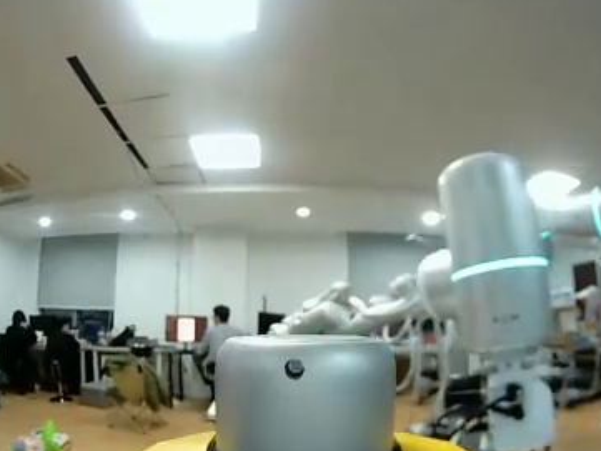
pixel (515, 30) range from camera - 156.1 centimetres
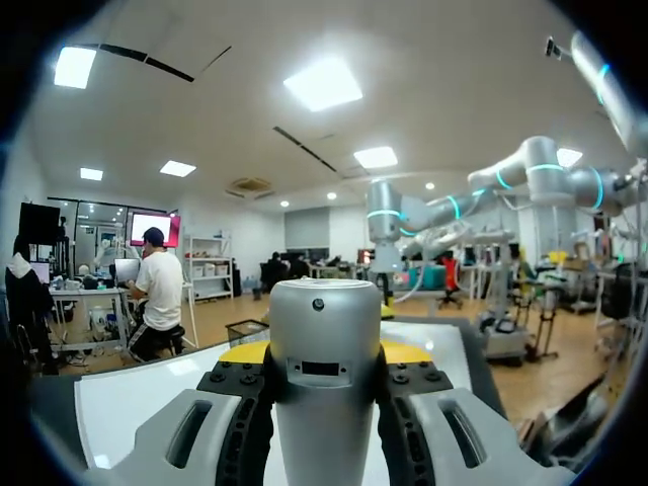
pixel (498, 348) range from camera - 131.5 centimetres
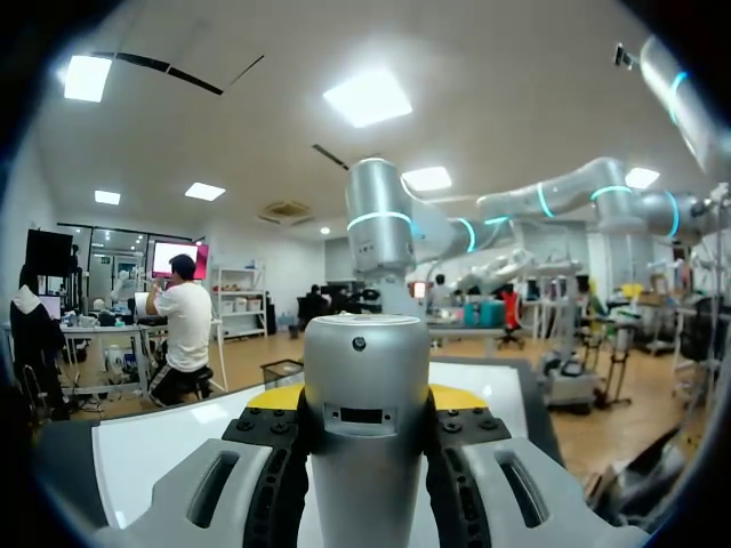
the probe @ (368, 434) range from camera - 7.1 centimetres
